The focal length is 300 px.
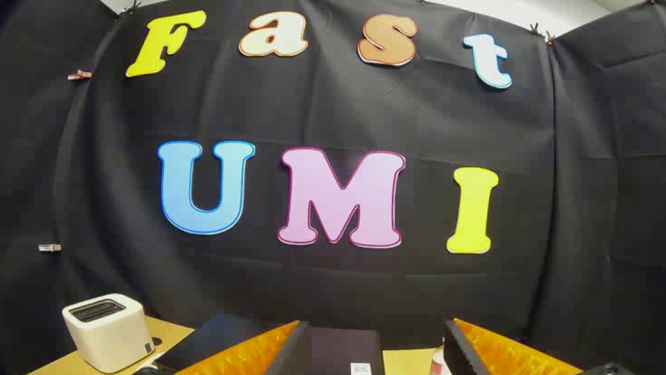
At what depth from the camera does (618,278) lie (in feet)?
1.757

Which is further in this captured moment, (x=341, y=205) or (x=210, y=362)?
(x=341, y=205)

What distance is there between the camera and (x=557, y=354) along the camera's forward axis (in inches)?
26.12

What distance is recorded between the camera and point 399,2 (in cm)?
91.3

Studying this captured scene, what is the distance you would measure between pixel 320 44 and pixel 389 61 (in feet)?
0.773

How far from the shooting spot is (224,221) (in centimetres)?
82.8

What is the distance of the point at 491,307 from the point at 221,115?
1126mm

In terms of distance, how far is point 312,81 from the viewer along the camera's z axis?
867mm

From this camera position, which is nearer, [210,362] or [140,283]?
[210,362]

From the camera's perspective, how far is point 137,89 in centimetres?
85.5

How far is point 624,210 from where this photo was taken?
0.567 meters

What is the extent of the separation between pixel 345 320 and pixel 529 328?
718 millimetres

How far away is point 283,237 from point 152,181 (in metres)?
0.479

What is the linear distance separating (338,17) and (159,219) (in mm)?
956

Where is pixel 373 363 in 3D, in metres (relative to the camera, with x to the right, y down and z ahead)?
(0.048, 0.293, 0.362)

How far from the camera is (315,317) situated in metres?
0.807

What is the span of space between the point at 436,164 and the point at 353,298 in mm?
521

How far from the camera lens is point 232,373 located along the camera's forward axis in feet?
0.286

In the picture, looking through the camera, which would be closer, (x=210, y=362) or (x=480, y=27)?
(x=210, y=362)

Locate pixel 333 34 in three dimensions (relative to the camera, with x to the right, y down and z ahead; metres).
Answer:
(-0.017, -0.588, 0.881)

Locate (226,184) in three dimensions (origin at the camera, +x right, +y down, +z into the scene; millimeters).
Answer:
(-313, -12, 836)
